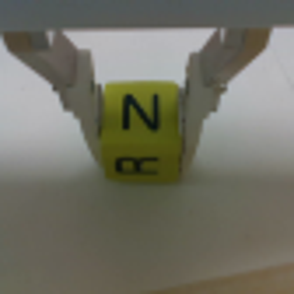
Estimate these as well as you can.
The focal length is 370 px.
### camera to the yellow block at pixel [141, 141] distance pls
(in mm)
Approximately 152 mm.

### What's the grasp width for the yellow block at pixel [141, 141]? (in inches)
1.2 in or so.

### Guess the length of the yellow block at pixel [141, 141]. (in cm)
Looks like 4.5 cm.

